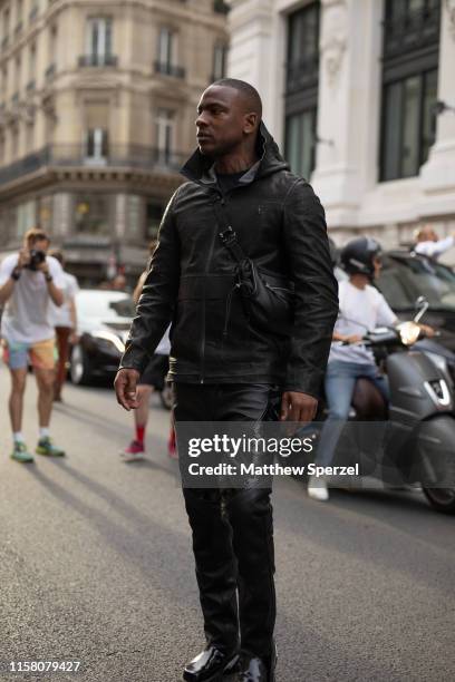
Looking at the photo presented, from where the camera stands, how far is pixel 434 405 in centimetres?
578

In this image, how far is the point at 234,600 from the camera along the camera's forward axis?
3109 mm

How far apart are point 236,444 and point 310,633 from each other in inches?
43.0

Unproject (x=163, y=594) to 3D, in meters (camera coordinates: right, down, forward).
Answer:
(-0.29, 1.13, 4.04)

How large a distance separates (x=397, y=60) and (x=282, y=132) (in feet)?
15.8

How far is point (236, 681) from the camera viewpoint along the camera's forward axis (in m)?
3.02

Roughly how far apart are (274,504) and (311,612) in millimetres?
2166

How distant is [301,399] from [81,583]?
1.82m

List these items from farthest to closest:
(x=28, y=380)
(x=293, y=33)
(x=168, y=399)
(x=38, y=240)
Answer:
(x=293, y=33), (x=28, y=380), (x=168, y=399), (x=38, y=240)

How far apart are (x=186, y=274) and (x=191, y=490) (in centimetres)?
74

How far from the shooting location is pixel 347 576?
445 cm

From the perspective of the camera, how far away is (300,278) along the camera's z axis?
299 centimetres

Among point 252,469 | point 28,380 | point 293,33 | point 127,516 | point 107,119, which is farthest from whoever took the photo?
point 107,119

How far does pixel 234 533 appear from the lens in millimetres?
2936

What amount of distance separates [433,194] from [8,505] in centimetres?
1470

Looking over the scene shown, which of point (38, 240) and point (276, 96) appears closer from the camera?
point (38, 240)

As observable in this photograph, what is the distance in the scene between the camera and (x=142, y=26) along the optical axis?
42188 mm

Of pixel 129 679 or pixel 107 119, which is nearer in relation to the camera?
pixel 129 679

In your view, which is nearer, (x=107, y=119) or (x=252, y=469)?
(x=252, y=469)

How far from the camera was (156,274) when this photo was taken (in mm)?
3254

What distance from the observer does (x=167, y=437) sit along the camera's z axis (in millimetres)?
8961

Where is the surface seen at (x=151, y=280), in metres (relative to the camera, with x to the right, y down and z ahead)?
(-0.28, -0.22, 3.26)

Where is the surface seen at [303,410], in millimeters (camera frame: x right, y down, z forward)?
(246, 225, 2922)
